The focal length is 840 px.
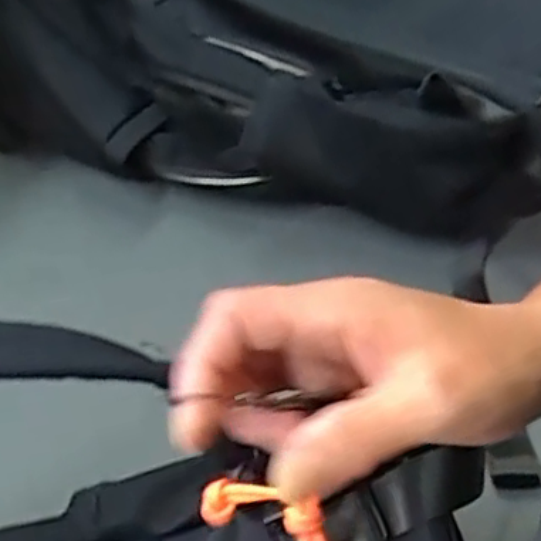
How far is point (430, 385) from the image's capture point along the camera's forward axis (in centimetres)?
23.6

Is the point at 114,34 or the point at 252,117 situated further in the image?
the point at 114,34

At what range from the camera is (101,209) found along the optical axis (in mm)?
662

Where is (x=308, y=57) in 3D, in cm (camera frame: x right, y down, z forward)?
(2.8, -15.0, 59.3)

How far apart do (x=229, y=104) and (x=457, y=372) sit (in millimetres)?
389

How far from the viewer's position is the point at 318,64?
0.590 m

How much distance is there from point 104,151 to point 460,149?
263 millimetres

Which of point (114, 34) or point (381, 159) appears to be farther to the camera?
point (114, 34)

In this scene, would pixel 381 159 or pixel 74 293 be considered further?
pixel 74 293

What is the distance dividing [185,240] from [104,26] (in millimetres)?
186

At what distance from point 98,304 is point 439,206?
26.7 cm

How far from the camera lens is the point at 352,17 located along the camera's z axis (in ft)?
2.186

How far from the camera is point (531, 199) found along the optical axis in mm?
536

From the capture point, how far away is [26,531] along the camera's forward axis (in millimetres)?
409

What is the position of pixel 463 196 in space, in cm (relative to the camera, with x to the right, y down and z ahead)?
(12.6, -4.8, 53.7)

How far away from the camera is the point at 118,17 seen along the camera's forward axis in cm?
67.3

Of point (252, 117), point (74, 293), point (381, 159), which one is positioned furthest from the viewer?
point (74, 293)

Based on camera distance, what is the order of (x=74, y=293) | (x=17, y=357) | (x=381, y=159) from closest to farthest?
(x=17, y=357) < (x=381, y=159) < (x=74, y=293)

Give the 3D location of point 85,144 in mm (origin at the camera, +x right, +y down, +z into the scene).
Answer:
(-132, -91, 629)

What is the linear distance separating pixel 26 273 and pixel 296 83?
24.9cm

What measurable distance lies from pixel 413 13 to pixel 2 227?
35.8 centimetres

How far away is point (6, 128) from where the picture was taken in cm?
72.4

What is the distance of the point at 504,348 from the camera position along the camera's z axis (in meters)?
0.255
